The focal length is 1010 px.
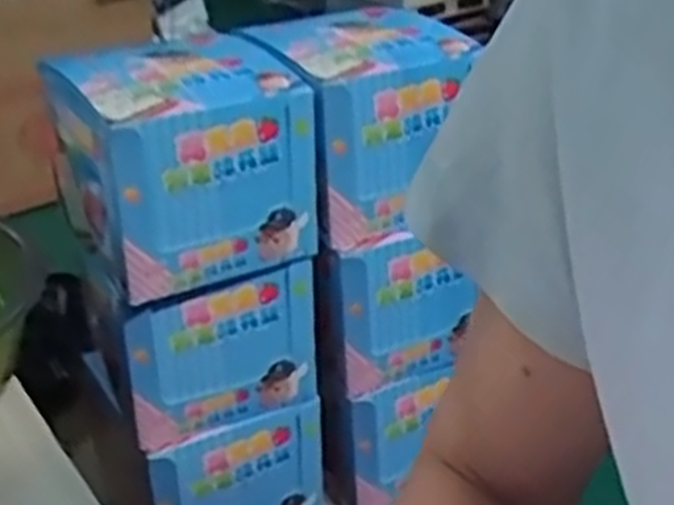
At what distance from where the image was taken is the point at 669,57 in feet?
0.828

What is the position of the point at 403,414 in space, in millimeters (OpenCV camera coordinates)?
(57, 139, 863)

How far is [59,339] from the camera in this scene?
1.248 metres

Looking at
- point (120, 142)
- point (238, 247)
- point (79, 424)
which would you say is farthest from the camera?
point (79, 424)

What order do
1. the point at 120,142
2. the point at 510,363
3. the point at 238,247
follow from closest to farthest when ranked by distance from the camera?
the point at 510,363 < the point at 120,142 < the point at 238,247

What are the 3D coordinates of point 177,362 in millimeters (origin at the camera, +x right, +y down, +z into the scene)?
(-118, 81, 761)

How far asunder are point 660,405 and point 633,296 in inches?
1.17

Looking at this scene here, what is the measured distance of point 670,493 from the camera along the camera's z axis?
265 millimetres

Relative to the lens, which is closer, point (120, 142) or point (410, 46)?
point (120, 142)

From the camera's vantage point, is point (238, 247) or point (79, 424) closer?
point (238, 247)

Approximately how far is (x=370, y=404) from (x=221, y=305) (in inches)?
6.39

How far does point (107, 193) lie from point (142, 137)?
0.051 m

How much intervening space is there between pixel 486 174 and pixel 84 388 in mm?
972

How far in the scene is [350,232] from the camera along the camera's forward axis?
2.570 feet

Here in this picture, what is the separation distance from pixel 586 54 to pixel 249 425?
59.3 centimetres

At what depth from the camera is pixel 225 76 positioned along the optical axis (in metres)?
0.742

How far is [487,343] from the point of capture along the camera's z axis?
38.3 cm

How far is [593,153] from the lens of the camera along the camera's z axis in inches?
10.68

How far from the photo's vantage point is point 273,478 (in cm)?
84.4

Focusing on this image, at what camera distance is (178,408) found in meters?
0.778

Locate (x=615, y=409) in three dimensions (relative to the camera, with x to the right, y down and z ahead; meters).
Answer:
(0.079, 0.045, 0.284)

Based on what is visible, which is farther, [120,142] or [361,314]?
[361,314]

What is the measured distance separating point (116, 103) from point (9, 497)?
10.54 inches
